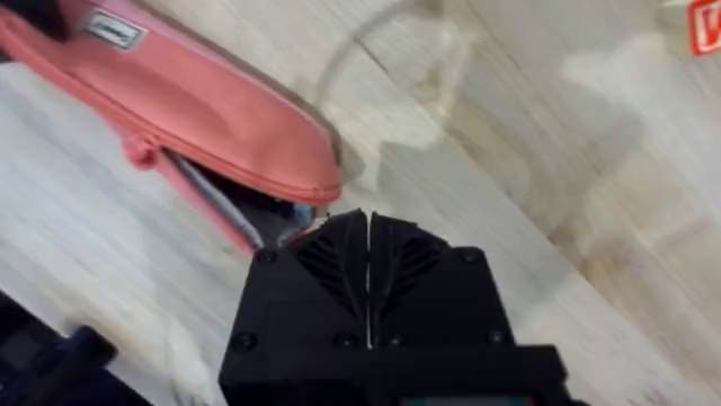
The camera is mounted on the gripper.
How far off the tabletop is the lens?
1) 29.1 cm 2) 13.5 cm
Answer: 1
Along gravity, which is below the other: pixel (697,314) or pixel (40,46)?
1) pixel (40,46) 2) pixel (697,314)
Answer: 2
